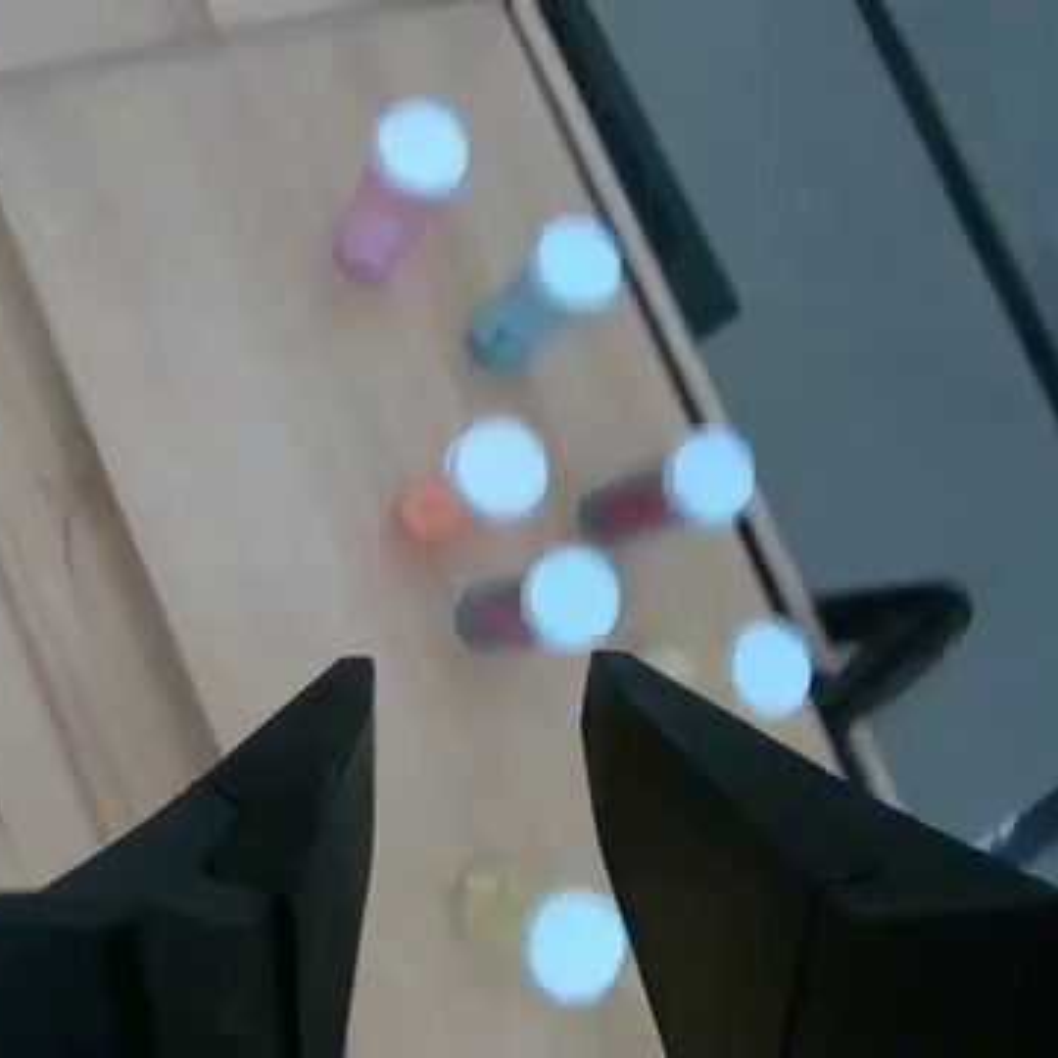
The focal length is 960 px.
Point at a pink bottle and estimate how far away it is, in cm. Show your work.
Position in the image: (421, 145)
Endpoints: (363, 177), (439, 207)
Apparent size = sqrt((439 - 363)^2 + (207 - 177)^2) = 82 px
Physical size: about 2.3 cm
Depth = focal length * physical size / apparent size = 960 * 2.3 / 82 = 26.9 cm
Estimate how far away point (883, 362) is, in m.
1.542
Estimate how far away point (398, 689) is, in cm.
29.8
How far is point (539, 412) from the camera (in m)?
0.329
